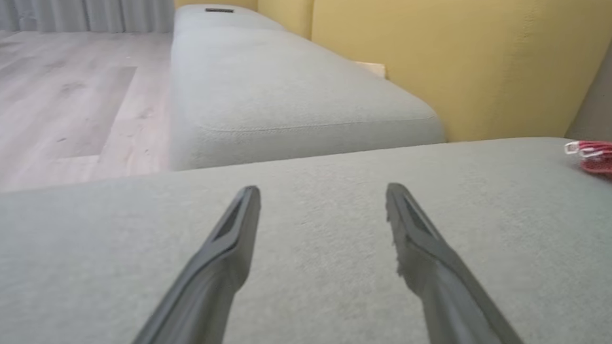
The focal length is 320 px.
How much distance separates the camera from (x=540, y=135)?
0.709 m

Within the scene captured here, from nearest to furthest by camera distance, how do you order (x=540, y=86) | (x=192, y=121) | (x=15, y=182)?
(x=192, y=121) < (x=540, y=86) < (x=15, y=182)

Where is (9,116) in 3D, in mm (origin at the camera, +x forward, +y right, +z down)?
(1312, -1218, -230)

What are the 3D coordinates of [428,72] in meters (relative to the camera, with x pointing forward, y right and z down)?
(0.793, 0.312, -0.253)

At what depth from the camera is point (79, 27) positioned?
3051 millimetres

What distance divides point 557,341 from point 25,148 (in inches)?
57.24

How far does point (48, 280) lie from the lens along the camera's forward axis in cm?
20.3

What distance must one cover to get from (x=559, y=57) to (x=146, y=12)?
11.782ft

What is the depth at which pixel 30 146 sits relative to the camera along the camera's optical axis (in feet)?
3.670

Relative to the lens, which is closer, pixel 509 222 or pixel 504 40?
pixel 509 222

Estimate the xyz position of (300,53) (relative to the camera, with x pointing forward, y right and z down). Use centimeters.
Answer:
(94.3, -1.7, -35.1)

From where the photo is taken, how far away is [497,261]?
0.234 m

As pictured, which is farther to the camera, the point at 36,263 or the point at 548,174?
the point at 548,174

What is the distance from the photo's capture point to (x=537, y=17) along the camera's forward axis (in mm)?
561

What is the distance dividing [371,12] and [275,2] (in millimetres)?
1222

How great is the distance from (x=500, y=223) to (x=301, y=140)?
36.3 cm

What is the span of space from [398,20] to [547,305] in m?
0.873

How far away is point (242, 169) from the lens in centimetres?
35.4

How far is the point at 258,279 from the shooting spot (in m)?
0.210

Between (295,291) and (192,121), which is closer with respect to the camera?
(295,291)

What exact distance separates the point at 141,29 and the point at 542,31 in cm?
360.8

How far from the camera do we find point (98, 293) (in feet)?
0.645

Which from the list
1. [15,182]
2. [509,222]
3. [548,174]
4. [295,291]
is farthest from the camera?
[15,182]
